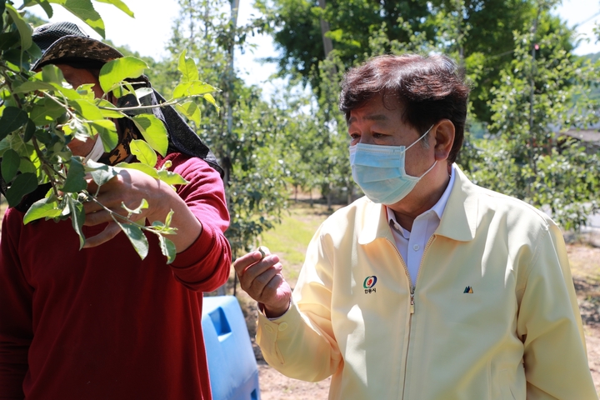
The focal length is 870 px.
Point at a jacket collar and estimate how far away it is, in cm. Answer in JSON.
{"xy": [449, 221], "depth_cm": 159.7}
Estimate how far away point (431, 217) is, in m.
1.68
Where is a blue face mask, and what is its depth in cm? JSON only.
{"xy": [383, 171], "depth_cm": 168.7}
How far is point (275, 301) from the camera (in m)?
1.57
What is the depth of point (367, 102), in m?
1.68
